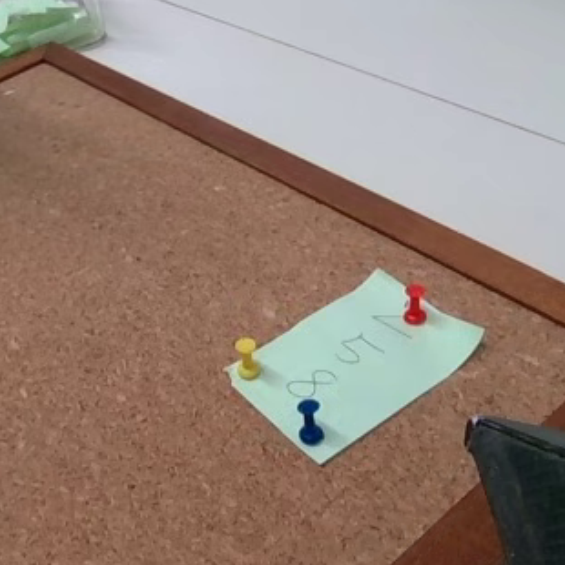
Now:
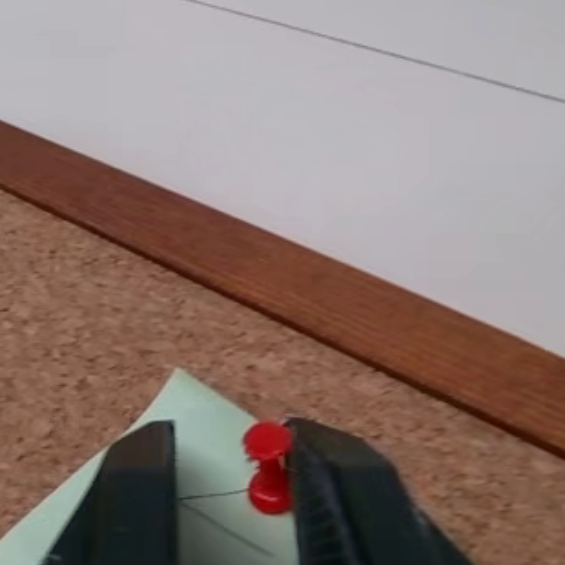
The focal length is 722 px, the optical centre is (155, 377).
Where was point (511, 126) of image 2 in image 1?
out of view
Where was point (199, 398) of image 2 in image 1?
[387, 281]
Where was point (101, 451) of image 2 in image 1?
[341, 297]
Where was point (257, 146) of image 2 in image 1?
[426, 176]
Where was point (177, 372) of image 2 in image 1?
[378, 270]
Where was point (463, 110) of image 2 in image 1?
[552, 164]
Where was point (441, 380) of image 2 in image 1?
[497, 283]
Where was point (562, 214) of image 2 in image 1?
out of view
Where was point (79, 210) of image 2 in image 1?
[330, 200]
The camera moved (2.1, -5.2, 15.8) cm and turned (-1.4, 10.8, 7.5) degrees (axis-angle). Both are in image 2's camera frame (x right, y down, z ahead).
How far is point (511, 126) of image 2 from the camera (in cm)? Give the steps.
Match in image 1: out of view, so can't triangulate
Depth ~ 17.8 cm
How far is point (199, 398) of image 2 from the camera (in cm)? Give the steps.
Match in image 1: (387, 281)
Lens distortion: small
Without the rotation = (387, 281) rotated by (1.4, -10.8, -7.5) degrees = (230, 247)
Parallax in y = 247 - 398 = -151 px
Pixels from centre = 247 - 377 = -130 px
Depth = (focal length * move down - pixels from centre * move ahead) / parallax = (722 * (-5.2) - (-130) * 15.8) / (-151) = (-3754.4 - (-2054)) / (-151) = -1700.4 / (-151) = 11.3 cm
